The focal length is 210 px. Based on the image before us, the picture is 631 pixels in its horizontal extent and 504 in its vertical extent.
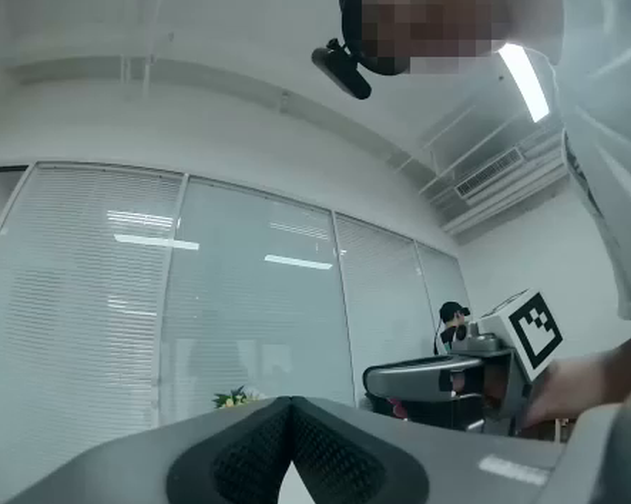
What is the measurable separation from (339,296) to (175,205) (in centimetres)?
112.4

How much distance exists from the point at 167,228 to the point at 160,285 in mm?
322

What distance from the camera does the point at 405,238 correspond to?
208.7 centimetres

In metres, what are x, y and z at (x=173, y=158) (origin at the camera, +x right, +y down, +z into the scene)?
(-0.883, -0.632, 1.185)

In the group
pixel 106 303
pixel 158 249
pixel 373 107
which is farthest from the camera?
pixel 373 107

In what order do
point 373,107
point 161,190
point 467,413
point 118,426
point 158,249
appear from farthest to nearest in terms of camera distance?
point 373,107 → point 161,190 → point 158,249 → point 118,426 → point 467,413

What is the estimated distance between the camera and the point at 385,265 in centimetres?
173.2

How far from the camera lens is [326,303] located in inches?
50.22

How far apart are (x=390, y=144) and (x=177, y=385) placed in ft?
9.51

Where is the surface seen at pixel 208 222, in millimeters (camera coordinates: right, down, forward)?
(-593, -180, 1131)

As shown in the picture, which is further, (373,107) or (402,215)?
(402,215)

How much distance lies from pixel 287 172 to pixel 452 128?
1.89 metres

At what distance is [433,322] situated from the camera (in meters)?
1.79

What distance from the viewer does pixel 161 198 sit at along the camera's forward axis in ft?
3.46

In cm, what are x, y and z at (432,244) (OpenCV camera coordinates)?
(134.1, -12.1, 236.8)

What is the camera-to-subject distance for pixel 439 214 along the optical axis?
9.498 ft

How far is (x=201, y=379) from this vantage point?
75.8 cm

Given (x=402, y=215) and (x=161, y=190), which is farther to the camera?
(x=402, y=215)

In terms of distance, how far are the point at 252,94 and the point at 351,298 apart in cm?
206.9

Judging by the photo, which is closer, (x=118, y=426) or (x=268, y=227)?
(x=118, y=426)

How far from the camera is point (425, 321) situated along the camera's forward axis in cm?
172.9

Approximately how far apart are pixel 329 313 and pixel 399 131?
2024 millimetres

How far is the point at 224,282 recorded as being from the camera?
3.353 feet
